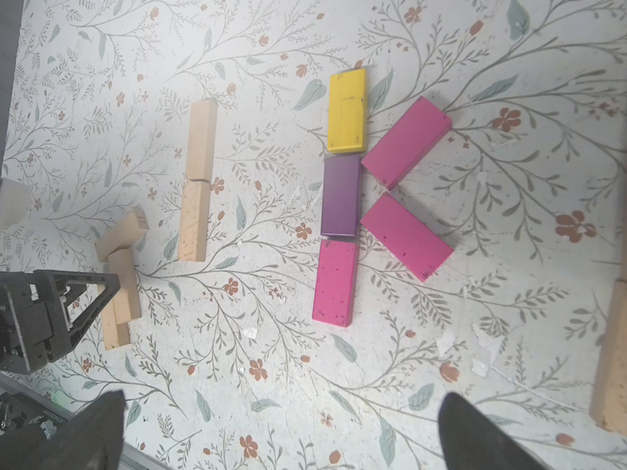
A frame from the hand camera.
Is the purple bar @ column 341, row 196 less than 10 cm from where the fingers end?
No
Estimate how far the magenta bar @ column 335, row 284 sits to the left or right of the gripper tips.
3.9 cm right
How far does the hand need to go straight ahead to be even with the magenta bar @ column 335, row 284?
14.0 cm
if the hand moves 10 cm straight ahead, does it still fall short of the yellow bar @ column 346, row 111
Yes
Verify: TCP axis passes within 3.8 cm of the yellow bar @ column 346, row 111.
No
